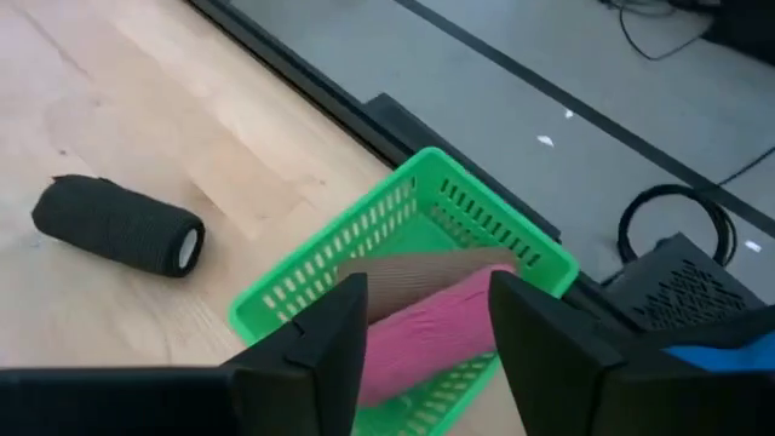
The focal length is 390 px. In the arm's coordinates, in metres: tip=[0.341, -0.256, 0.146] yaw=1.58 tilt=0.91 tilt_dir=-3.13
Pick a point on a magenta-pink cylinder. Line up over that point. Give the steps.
Magenta-pink cylinder: pixel (426, 337)
Going straight down, the gripper lands at: (411, 358)
Gap right in the image ≈ 0.007 m
Gap up in the image ≈ 0.009 m
Image right, in the arm's axes = (cos(yaw), sin(yaw)) = (cos(1.58), sin(1.58)) = (-0.009, 1.000)
Image up, in the arm's axes = (-sin(yaw), cos(yaw)) = (-1.000, -0.009)
Move = gap right * image right + gap up * image up = 0.007 * (-0.009, 1.000) + 0.009 * (-1.000, -0.009) = (-0.009, 0.007) m
New position = tip + move = (0.341, -0.256) + (-0.009, 0.007) = (0.332, -0.249) m
Length of the move = sqrt((-0.009)^2 + 0.007^2) = 0.011 m
Lined up already (within 0.02 m)? 0.011 < 0.02, so yes
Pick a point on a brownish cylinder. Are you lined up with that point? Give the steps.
Brownish cylinder: pixel (406, 277)
Going straight down, the gripper lands at: (411, 358)
Gap right in the image ≈ -0.002 m
Gap up in the image ≈ 0.046 m
Image right, in the arm's axes = (cos(yaw), sin(yaw)) = (cos(1.58), sin(1.58)) = (-0.009, 1.000)
Image up, in the arm's axes = (-sin(yaw), cos(yaw)) = (-1.000, -0.009)
Move = gap right * image right + gap up * image up = -0.002 * (-0.009, 1.000) + 0.046 * (-1.000, -0.009) = (-0.046, -0.002) m
New position = tip + move = (0.341, -0.256) + (-0.046, -0.002) = (0.295, -0.258) m
Length of the move = sqrt((-0.046)^2 + (-0.002)^2) = 0.046 m
Lined up (within 0.02 m)? 0.046 >= 0.02, so no
